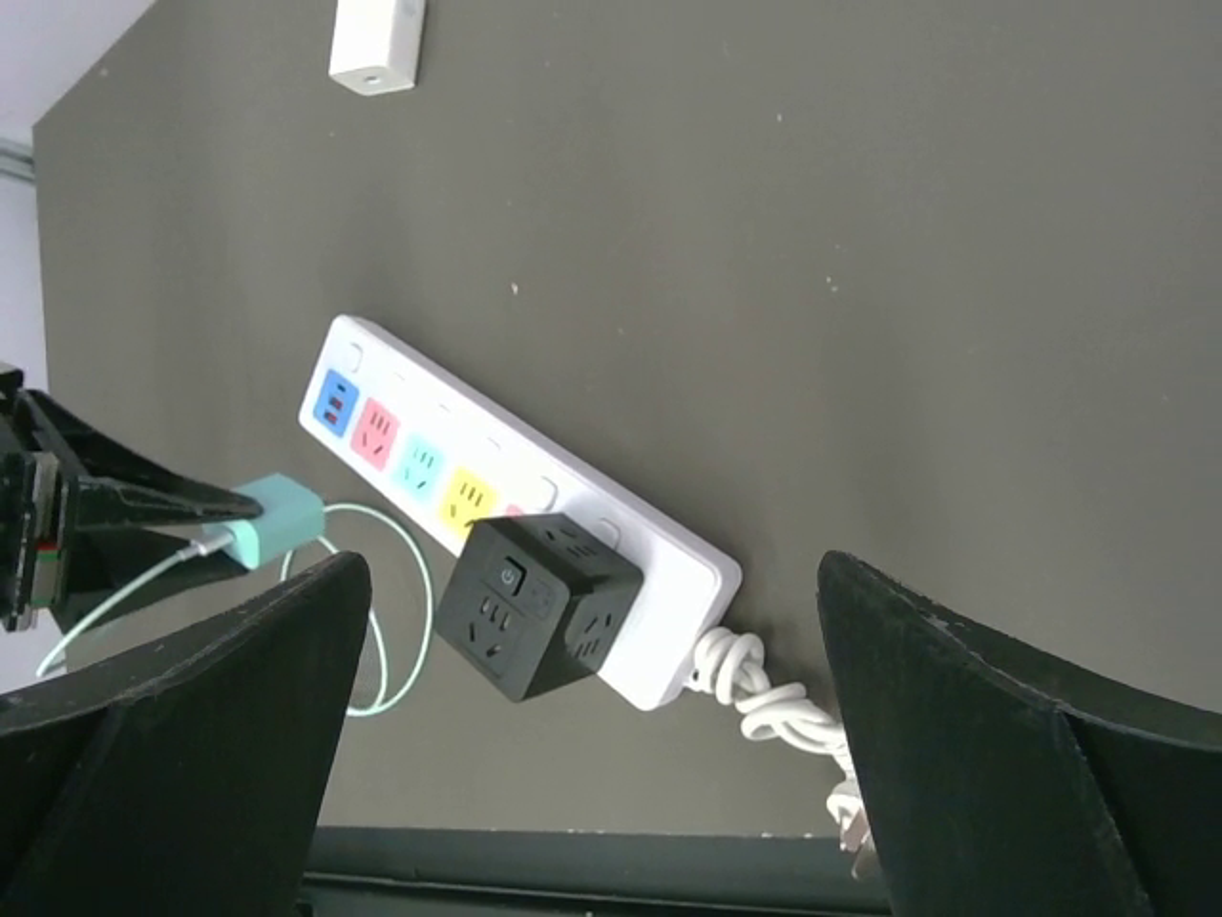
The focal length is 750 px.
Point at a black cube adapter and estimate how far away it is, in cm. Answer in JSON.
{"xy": [537, 600], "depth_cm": 30.6}
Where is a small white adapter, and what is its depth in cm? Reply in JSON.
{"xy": [375, 46], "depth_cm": 46.4}
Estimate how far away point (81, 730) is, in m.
0.069
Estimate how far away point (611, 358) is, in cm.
39.7
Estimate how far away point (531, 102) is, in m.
0.434
